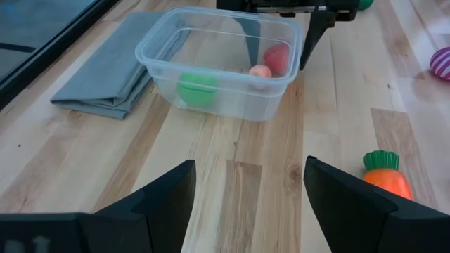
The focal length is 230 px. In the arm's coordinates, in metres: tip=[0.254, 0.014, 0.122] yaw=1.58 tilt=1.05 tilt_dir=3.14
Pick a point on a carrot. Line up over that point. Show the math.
Carrot: at (383, 176)
Spot straight below the gripper: (235, 242)
Offset right in the image ≈ 0.137 m
Offset up in the image ≈ 0.047 m
Image right, in the arm's axes = (cos(yaw), sin(yaw)) = (cos(1.58), sin(1.58)) = (-0.009, 1.000)
Image up, in the arm's axes = (-sin(yaw), cos(yaw)) = (-1.000, -0.009)
Move = offset right · image right + offset up · image up = 0.137 · (-0.009, 1.000) + 0.047 · (-1.000, -0.009) = (-0.048, 0.137) m
New position = tip + move = (0.254, 0.014) + (-0.048, 0.137) = (0.206, 0.151) m
Distance to move = √((-0.048)² + 0.137²) = 0.145 m
Lined up before the move (within 0.02 m)? 0.145 ≥ 0.02, so no
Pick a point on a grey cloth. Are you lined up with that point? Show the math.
Grey cloth: at (102, 91)
Spot straight below the gripper: (235, 242)
Offset right in the image ≈ -0.172 m
Offset up in the image ≈ 0.176 m
Image right, in the arm's axes = (cos(yaw), sin(yaw)) = (cos(1.58), sin(1.58)) = (-0.009, 1.000)
Image up, in the arm's axes = (-sin(yaw), cos(yaw)) = (-1.000, -0.009)
Move = offset right · image right + offset up · image up = -0.172 · (-0.009, 1.000) + 0.176 · (-1.000, -0.009) = (-0.174, -0.174) m
New position = tip + move = (0.254, 0.014) + (-0.174, -0.174) = (0.080, -0.160) m
Distance to move = √((-0.174)² + (-0.174)²) = 0.246 m
Lined up (within 0.02 m)? 0.246 ≥ 0.02, so no
